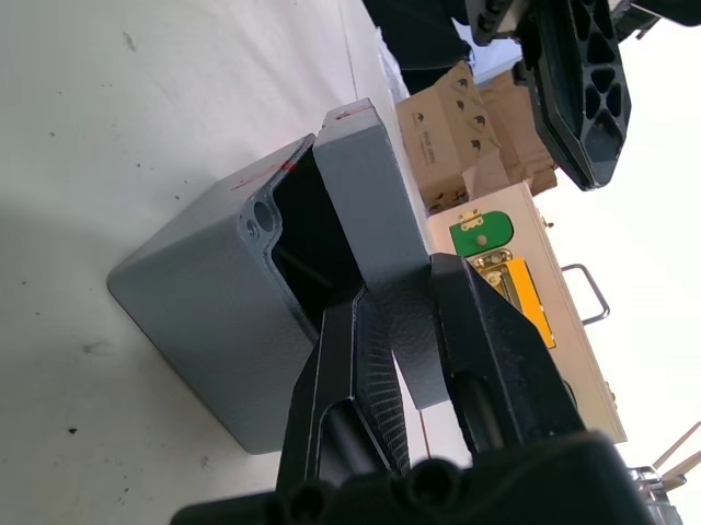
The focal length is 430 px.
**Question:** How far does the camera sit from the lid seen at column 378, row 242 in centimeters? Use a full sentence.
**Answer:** In camera coordinates, the lid seen at column 378, row 242 has a depth of 9.1 cm.

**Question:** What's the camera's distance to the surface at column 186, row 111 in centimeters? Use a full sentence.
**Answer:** In camera coordinates, the surface at column 186, row 111 has a depth of 14.9 cm.

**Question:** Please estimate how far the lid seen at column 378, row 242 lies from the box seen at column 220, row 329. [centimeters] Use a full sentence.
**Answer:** From the lid seen at column 378, row 242 to the box seen at column 220, row 329 it is 4.2 cm.

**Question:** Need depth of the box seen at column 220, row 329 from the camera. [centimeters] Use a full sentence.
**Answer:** The distance between the camera and the box seen at column 220, row 329 comes out to 9.9 cm.

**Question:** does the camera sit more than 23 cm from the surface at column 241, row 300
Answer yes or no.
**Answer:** No.

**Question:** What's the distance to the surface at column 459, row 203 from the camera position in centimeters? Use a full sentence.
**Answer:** Looking through the camera, the surface at column 459, row 203 is about 57.3 cm away.

